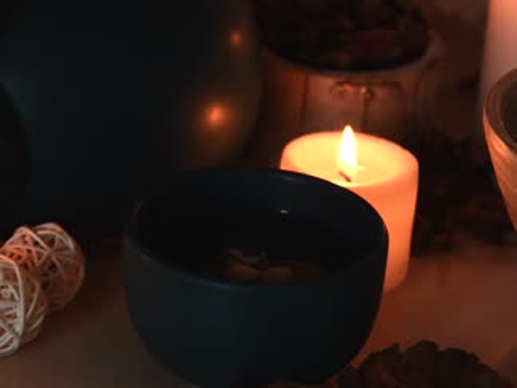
Q1. How far from the camera would you say the lit candle at (366,181) is?
A1. Estimated at 66.9 cm.

